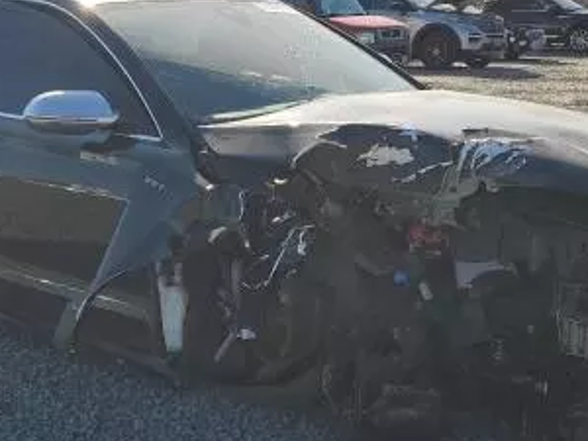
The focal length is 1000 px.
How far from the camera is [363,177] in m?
3.01

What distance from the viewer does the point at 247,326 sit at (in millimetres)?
3269

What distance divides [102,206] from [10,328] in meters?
1.11

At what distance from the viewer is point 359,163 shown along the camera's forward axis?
3030mm

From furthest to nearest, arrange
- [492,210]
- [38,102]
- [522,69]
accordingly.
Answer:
[522,69] → [38,102] → [492,210]

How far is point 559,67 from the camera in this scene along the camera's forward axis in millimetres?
20730

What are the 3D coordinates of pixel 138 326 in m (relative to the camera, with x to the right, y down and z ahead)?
(-0.55, 0.37, 3.50)

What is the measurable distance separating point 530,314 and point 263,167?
990 millimetres

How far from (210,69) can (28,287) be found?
1.11 metres

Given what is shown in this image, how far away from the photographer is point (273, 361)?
3.28 metres

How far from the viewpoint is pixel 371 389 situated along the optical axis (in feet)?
10.2

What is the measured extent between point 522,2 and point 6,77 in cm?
2251

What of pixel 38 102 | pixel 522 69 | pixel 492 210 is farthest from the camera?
pixel 522 69

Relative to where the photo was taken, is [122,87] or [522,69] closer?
[122,87]

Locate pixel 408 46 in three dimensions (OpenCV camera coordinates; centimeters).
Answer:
(222, -339, 1948)

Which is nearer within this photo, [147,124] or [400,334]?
[400,334]

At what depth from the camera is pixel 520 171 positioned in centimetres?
281

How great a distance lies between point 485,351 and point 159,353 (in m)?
1.16

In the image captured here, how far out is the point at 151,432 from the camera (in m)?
3.41

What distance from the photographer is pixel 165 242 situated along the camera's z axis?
3388 millimetres

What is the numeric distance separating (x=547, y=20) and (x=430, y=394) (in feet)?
76.6

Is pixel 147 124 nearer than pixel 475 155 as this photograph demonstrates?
No

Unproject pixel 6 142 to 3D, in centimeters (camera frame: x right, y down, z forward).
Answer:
(-115, -31, 397)
